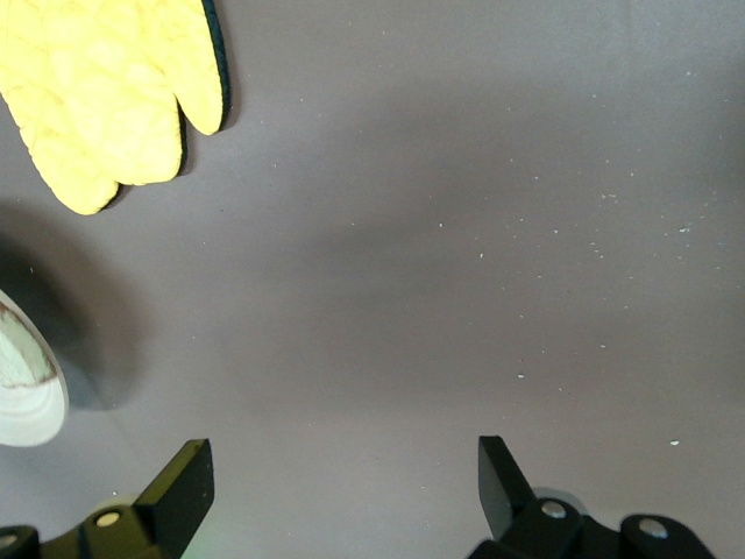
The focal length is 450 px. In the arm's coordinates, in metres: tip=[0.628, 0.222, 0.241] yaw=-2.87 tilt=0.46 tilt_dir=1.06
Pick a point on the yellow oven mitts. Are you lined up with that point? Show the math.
Yellow oven mitts: at (112, 87)
Where the gripper would land: (454, 235)
Offset right in the image ~ -0.301 m
Offset up in the image ~ 0.115 m
Image right, in the arm's axes = (cos(yaw), sin(yaw)) = (cos(-2.87), sin(-2.87)) = (-0.963, -0.268)
Image up, in the arm's axes = (-sin(yaw), cos(yaw)) = (0.268, -0.963)
Move = offset right * image right + offset up * image up = -0.301 * (-0.963, -0.268) + 0.115 * (0.268, -0.963) = (0.321, -0.030) m
Target = tip + move = (0.628, 0.222) + (0.321, -0.030) = (0.949, 0.192) m
Length of the move = sqrt(0.321**2 + (-0.030)**2) = 0.322 m
Lined up (within 0.02 m)? 0.322 >= 0.02, so no
